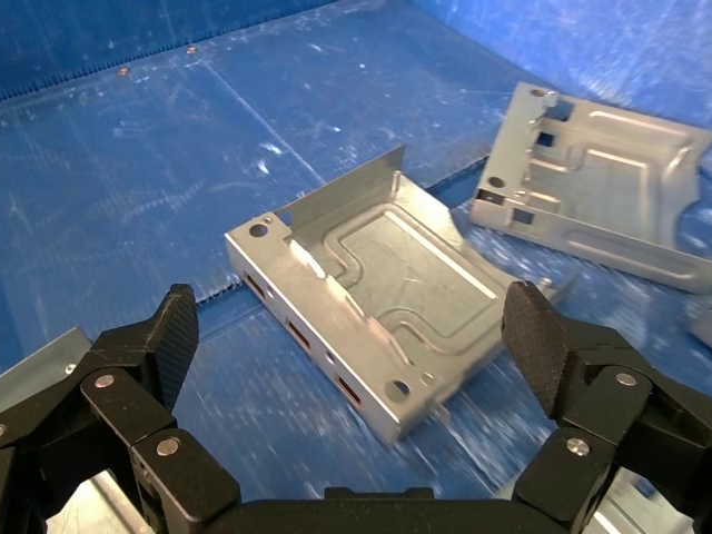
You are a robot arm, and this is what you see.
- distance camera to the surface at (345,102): 34.2 cm
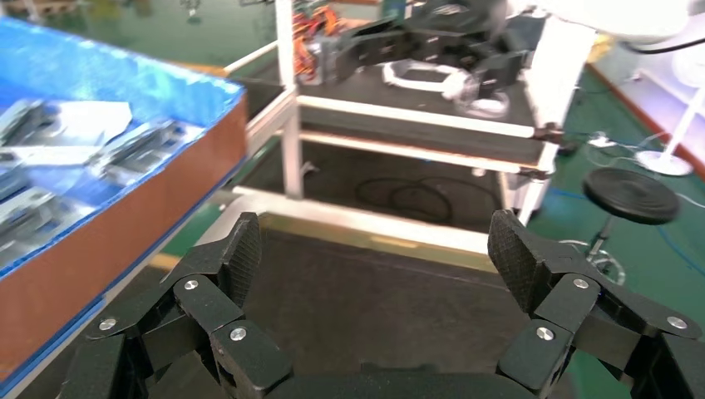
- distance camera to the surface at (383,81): 121.5 cm
